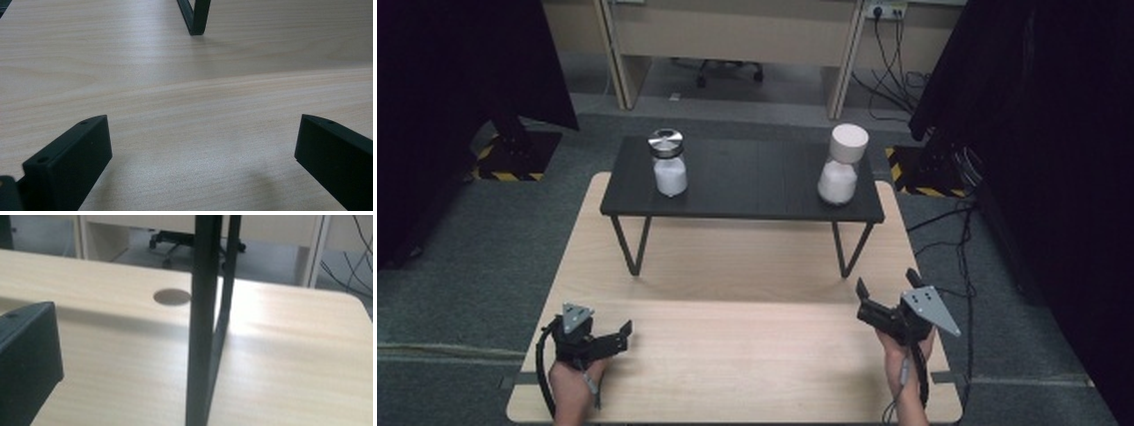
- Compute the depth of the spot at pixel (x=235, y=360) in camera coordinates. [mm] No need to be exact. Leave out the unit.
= 348
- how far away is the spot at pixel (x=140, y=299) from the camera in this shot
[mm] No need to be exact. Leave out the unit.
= 448
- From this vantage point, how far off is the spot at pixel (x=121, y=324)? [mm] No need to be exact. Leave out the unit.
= 395
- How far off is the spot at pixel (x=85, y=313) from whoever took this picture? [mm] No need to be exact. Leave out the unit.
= 412
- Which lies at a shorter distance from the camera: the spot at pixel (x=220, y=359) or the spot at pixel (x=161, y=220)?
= spot at pixel (x=220, y=359)
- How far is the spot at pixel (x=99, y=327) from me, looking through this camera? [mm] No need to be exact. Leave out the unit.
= 386
